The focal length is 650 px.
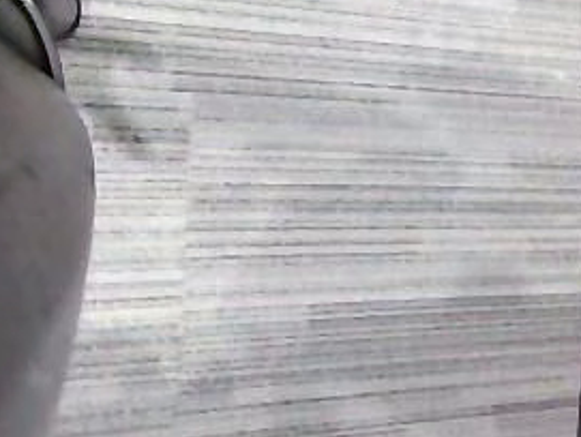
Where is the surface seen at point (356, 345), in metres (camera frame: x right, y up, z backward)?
(0.068, -0.124, -0.664)

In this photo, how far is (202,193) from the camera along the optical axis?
1.966ft

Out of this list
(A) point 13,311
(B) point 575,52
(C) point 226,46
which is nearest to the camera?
(A) point 13,311

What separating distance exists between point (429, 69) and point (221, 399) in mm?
368

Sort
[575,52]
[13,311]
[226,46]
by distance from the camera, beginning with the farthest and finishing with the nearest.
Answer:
1. [575,52]
2. [226,46]
3. [13,311]

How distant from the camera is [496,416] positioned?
71.4 cm

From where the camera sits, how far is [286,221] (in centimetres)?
62.1

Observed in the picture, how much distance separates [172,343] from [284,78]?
25.9 centimetres

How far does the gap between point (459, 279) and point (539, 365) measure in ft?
0.472

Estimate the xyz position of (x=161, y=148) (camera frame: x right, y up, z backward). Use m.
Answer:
(-0.110, 0.063, -0.584)

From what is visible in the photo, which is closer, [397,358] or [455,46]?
[455,46]

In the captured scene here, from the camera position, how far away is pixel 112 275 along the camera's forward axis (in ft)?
1.963

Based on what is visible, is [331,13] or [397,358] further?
[397,358]

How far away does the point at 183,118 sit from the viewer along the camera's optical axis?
58.2cm

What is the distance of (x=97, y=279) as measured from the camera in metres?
0.596

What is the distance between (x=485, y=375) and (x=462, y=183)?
21.2 cm

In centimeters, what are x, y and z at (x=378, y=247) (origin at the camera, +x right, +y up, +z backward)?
(8.7, -2.7, -64.5)

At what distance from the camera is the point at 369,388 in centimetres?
67.7

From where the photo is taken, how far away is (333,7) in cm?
58.3

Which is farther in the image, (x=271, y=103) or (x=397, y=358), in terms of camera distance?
(x=397, y=358)

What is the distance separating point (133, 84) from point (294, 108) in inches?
5.53

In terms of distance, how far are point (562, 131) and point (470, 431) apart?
333mm

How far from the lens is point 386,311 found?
662 millimetres
